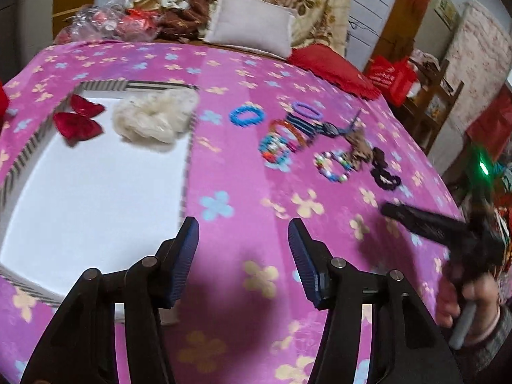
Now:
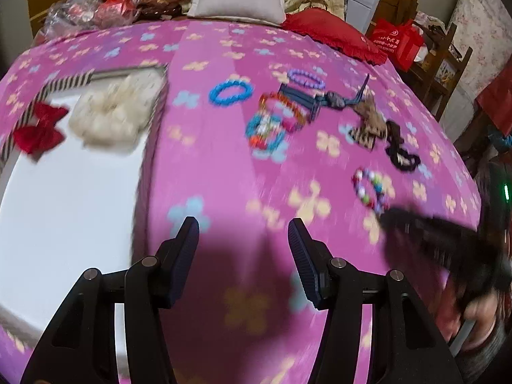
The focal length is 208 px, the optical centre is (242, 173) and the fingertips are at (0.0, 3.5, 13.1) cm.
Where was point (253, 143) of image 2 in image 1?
[265, 156]
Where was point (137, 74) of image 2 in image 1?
[175, 90]
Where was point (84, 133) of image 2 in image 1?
[129, 130]
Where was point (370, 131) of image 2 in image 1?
[357, 155]
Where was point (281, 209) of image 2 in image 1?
[285, 207]
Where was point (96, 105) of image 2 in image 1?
[141, 109]
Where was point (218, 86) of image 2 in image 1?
[237, 109]
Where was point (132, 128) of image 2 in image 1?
[172, 132]
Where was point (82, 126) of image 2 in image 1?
[129, 124]
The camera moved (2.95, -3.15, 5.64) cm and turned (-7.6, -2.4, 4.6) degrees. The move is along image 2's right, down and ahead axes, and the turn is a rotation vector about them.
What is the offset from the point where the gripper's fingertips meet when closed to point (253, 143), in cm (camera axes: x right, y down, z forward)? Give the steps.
Match in image 1: (265, 156)
Lens distortion: small
Corrected for the turn = (265, 156) rotated by (7.6, 2.4, -4.6) degrees = (272, 125)
Shift in x = 272 - 253 = 19 px
Pixels from centre = 272 - 242 = 30 px
Depth = (focal length × move right - pixels from centre × move ahead) / shift = (208 × 2.95 - 30 × 5.64) / 19 = (613.6 - 169.2) / 19 = 444.4 / 19 = 23.4 cm
Right of the camera = (x - centre x) × depth / focal length = (253 - 242) × 23.4 / 208 = 1.2 cm
Down from the camera = (y - centre y) × depth / focal length = (143 - 173) × 23.4 / 208 = -3.4 cm
From the fingertips = (right, down, depth) - fingertips = (1.2, -3.4, 23.4) - (0.0, 3.5, 13.1) = (1.2, -6.9, 10.3) cm
Would closing now pinch that exact spot? no
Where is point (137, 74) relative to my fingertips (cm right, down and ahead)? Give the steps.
Match in image 1: (175, 90)
Lens distortion: too large to triangulate
Depth by eye ≈ 22.2 cm
Right of the camera ≈ -13.5 cm
Down from the camera ≈ -12.7 cm
From the fingertips = (right, down, depth) - fingertips = (-13.5, -12.7, 22.2) - (0.0, 3.5, 13.1) = (-13.5, -16.2, 9.1) cm
Would closing now pinch that exact spot? no
